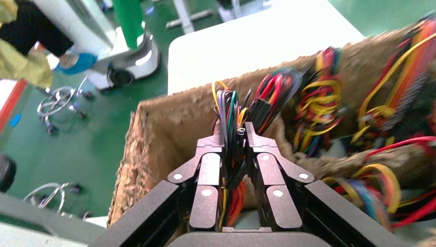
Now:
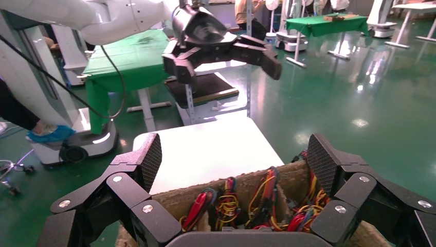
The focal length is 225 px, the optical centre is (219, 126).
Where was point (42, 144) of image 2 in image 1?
[91, 71]
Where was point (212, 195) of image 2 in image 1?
[292, 82]
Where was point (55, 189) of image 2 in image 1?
[113, 111]
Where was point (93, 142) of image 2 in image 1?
[137, 62]
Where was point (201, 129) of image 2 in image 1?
[252, 19]
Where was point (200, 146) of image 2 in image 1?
[252, 43]
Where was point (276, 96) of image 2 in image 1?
out of view
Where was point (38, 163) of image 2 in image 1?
[94, 88]
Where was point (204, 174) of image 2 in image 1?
hidden
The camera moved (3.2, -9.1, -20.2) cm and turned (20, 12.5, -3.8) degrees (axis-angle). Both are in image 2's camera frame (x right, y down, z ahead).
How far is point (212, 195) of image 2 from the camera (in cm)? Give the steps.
Same point in image 1: (292, 82)
Lens distortion: small
Corrected for the turn = (292, 82) rotated by (-20, -12.5, 3.8) degrees = (240, 165)
Parallax in y = 165 − 195 = -30 px
Pixels from centre = 165 − 126 = 39 px
Depth = (focal length × move down − pixels from centre × move ahead) ÷ parallax = (225 × (-9.1) − 39 × (-20.2)) ÷ (-30) = (-2047.5 − (-787.8)) ÷ (-30) = -1259.7 ÷ (-30) = 42.0 cm
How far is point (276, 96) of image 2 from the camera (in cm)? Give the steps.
Same point in image 1: out of view, so can't triangulate
Depth ≈ 277.3 cm
